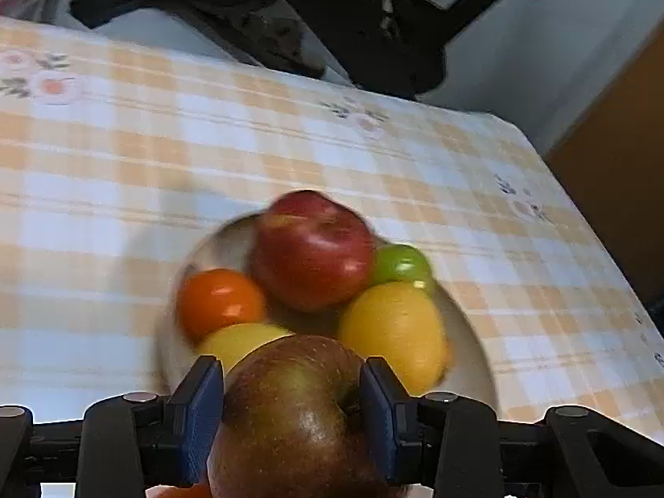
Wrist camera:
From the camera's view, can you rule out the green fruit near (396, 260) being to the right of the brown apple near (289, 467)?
no

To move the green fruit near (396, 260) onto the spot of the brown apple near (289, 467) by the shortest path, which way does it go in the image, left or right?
left

